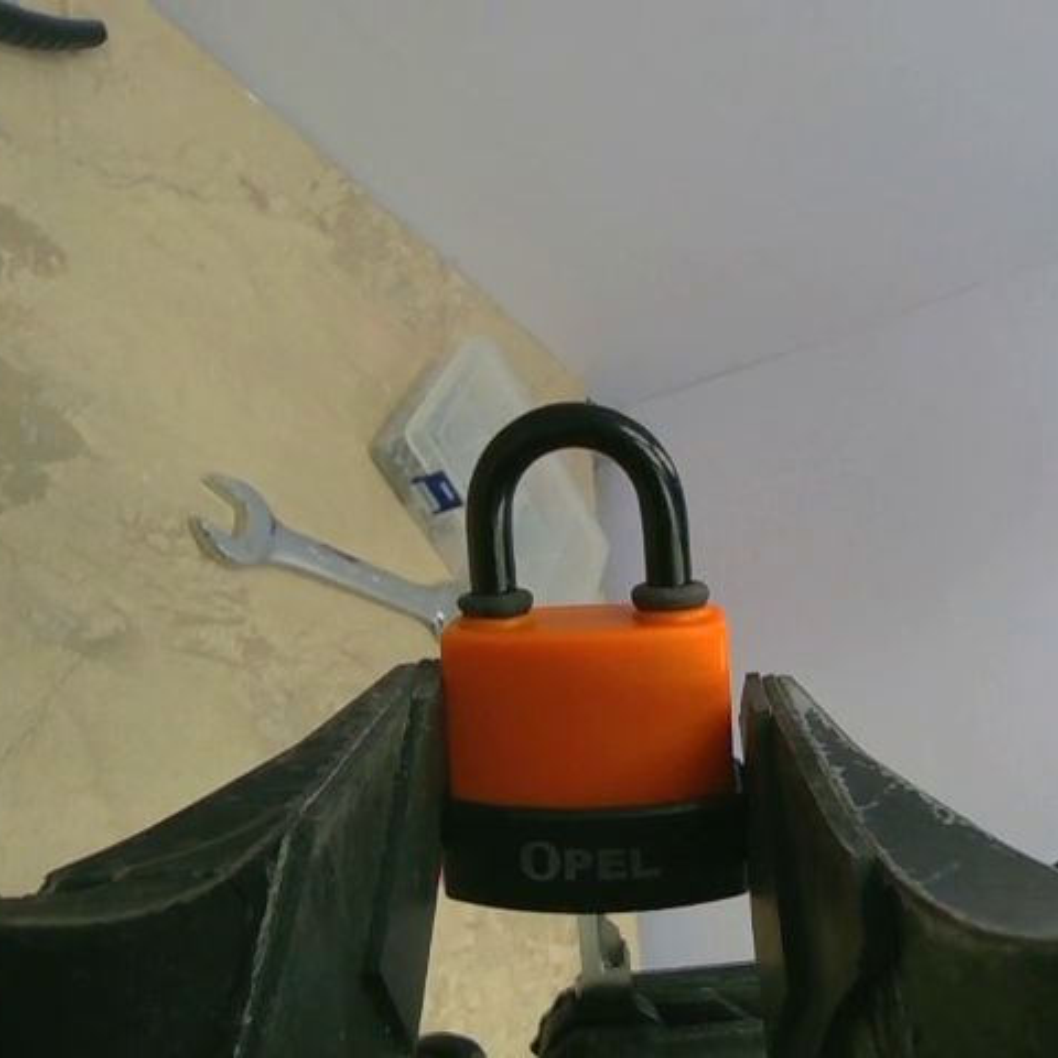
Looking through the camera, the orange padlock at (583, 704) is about 127 millimeters away.
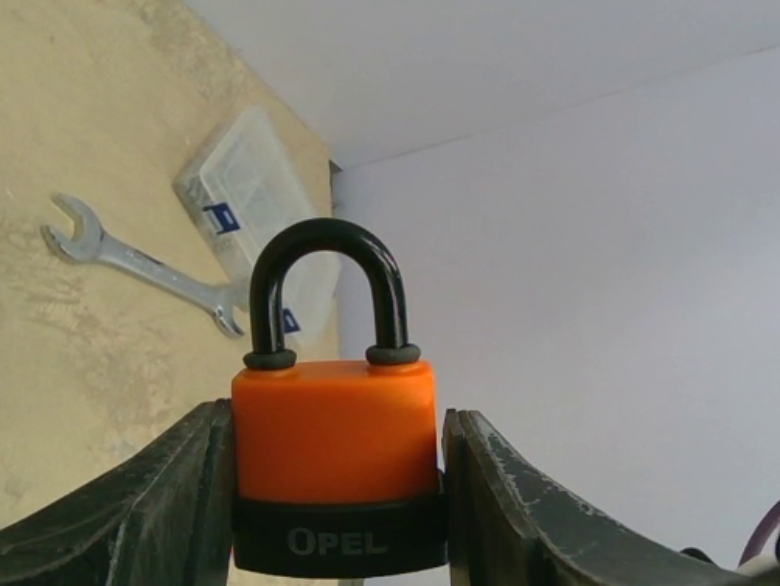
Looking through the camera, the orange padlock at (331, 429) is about 126 millimeters away.
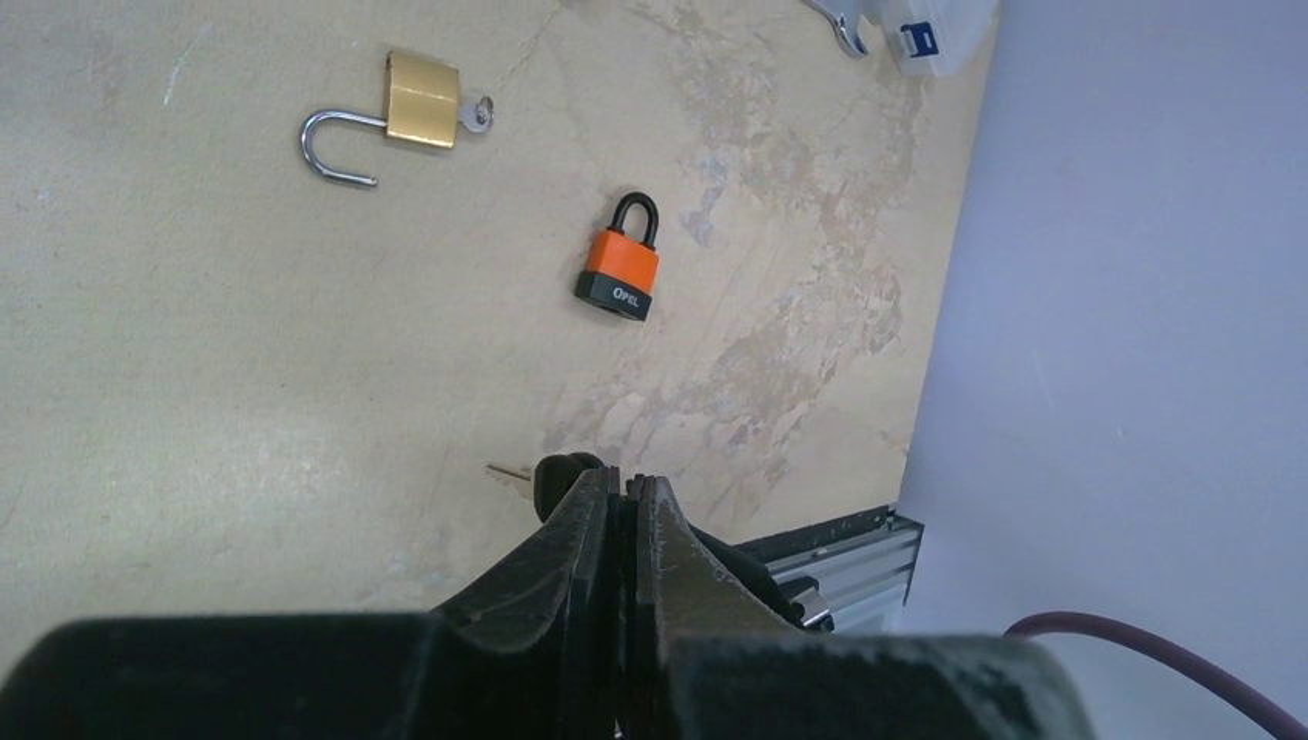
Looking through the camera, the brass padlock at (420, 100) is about 298 millimeters away.
